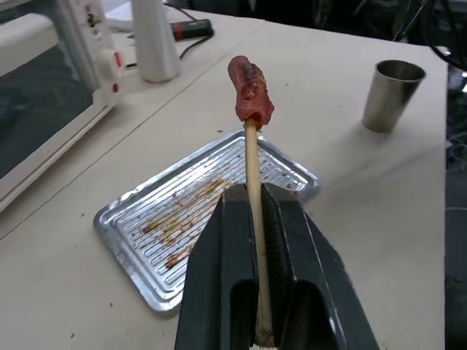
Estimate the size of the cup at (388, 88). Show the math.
Actual size ≈ 9.6 cm
Edges: (366, 127), (405, 62)
Apparent size = √((405 - 366)² + (127 - 62)²) = 76 px
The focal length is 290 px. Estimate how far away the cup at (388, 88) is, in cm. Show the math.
Depth = focal length · actual size / apparent size = 290 · 9.6 / 76 = 36.6 cm
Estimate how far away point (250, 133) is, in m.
0.127
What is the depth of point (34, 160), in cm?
31.3
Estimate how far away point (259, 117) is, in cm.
13.6
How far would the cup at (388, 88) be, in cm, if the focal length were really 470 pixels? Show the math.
Depth = focal length · actual size / apparent size = 470 · 9.6 / 76 = 59.4 cm
